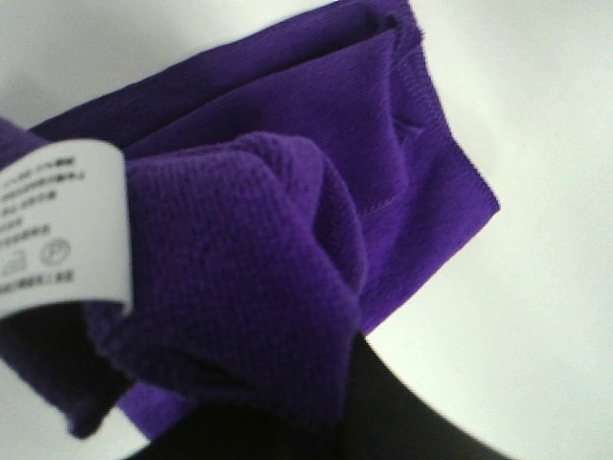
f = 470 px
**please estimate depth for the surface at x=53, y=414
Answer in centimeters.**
approx. 18 centimeters

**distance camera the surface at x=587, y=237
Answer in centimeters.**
approx. 28 centimeters

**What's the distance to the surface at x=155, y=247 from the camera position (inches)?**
approx. 3 inches

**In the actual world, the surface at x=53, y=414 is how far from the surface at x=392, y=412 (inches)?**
approx. 6 inches

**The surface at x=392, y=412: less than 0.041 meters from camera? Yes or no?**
no

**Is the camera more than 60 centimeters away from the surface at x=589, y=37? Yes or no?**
no

